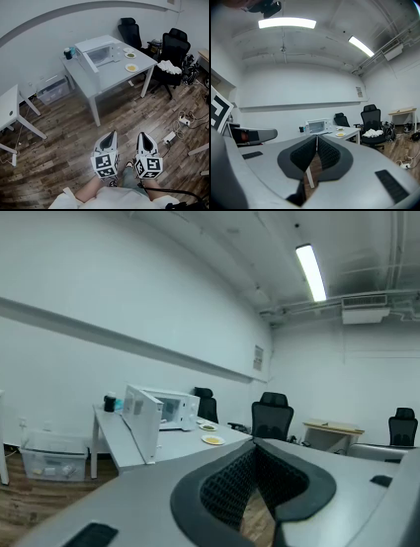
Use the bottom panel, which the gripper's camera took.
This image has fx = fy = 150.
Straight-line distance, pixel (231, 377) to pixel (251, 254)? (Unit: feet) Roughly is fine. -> 8 ft
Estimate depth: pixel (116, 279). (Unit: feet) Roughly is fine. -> 4 ft
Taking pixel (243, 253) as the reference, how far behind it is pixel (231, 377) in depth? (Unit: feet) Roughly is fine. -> 4 ft
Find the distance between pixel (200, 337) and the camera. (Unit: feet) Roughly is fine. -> 7 ft
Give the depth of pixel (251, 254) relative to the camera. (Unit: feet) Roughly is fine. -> 7 ft
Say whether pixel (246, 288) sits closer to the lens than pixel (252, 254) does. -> No
